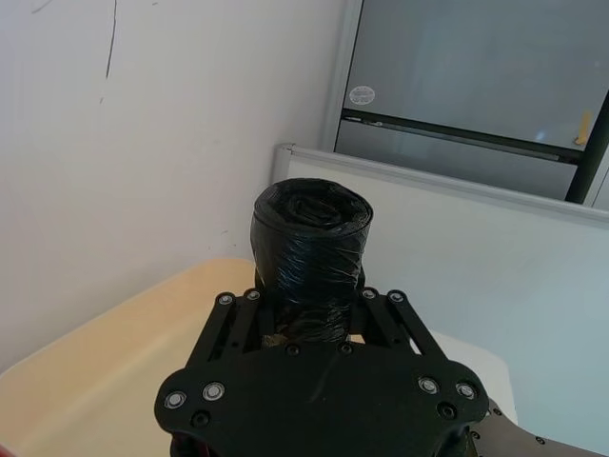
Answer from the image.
Q1. Checking: how far is point (29, 419) from my camera right now?
A: 21 inches
B: 59 inches
C: 13 inches
D: 36 inches
A1. C: 13 inches

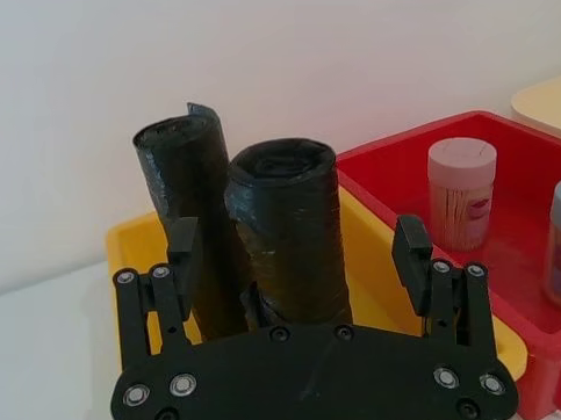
Q2. Checking: how far is point (186, 397) from my camera right now?
A: 7 inches
B: 4 inches
A2. B: 4 inches

